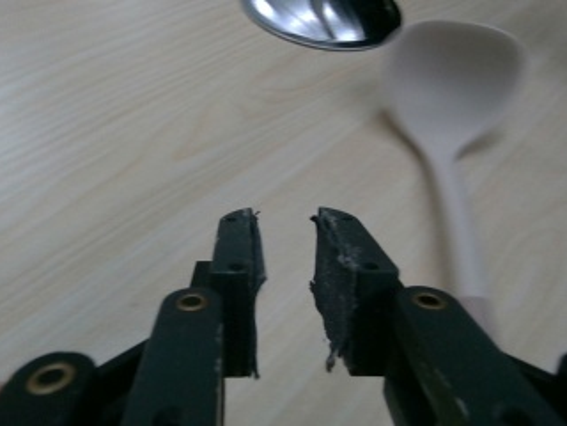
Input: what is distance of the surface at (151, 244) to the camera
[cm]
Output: 18.8
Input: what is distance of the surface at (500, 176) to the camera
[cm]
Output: 27.1
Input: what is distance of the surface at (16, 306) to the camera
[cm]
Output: 15.7
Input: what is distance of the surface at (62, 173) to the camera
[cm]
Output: 20.2
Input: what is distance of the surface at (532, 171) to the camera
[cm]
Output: 28.1
